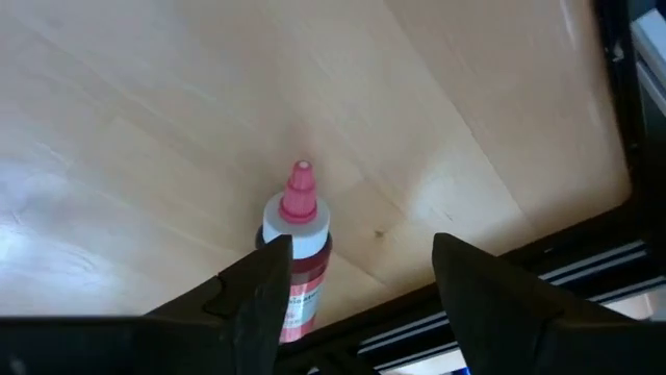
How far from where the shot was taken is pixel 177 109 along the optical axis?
12.9 cm

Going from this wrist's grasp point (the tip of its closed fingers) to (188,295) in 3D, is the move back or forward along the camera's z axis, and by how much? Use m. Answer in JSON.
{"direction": "back", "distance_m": 0.045}

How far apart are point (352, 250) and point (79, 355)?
0.17m

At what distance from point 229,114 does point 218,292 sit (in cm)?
8.5

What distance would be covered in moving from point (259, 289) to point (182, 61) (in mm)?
88

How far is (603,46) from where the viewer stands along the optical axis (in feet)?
0.40

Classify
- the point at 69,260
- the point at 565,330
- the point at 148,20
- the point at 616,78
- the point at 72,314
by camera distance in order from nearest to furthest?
the point at 565,330 < the point at 148,20 < the point at 616,78 < the point at 69,260 < the point at 72,314

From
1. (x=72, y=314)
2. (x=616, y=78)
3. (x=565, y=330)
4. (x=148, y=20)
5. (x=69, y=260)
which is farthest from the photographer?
(x=72, y=314)

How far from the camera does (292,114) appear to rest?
0.13 meters

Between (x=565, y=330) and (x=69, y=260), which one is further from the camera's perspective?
(x=69, y=260)

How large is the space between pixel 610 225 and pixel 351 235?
0.14 m

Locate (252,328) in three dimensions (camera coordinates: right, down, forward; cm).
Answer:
(-1.7, 2.7, 6.7)

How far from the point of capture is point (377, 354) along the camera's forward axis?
0.842 ft

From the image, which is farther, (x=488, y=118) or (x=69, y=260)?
(x=69, y=260)

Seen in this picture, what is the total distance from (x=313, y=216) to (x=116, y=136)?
86 millimetres

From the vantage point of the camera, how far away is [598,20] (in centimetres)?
11.5

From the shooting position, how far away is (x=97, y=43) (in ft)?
0.36

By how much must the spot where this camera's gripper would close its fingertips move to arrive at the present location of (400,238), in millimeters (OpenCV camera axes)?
(27, 8, 87)

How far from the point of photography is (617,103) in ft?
0.45

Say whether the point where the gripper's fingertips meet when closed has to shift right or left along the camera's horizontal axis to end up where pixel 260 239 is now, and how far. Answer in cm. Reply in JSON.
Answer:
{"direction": "left", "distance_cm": 4.5}

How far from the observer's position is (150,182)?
0.15 m

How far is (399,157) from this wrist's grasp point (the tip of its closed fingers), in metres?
0.06

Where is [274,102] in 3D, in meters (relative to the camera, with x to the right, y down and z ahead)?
(-0.024, -0.034, 0.130)

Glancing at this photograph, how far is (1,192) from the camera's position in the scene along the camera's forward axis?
0.15 metres

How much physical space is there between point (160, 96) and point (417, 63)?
0.10 metres

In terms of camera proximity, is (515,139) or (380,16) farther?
(515,139)

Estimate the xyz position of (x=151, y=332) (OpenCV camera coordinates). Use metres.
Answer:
(-0.020, 0.015, 0.035)
